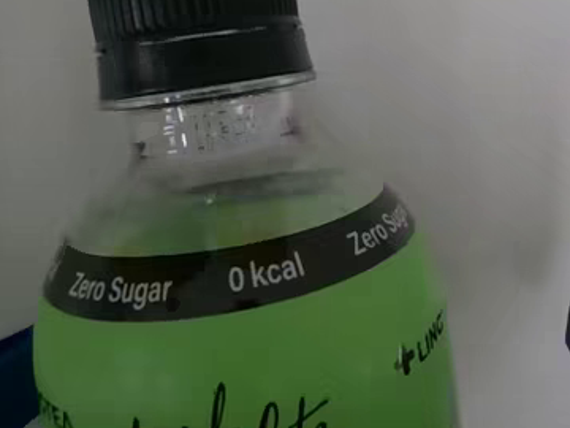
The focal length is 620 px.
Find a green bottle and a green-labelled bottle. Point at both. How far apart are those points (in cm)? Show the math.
Green bottle: at (249, 393), depth ≈ 7.0 cm
Green-labelled bottle: at (255, 427), depth ≈ 7.0 cm
Gap across the image ≈ 0.4 cm
Depth gap = 7.0 - 7.0 = 0.0 cm
Distance = √(gap across the image² + depth gap²) = √(0.4² + 0.0²) = 0.4 cm
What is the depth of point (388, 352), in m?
0.08
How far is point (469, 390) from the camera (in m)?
0.15
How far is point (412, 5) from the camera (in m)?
0.14
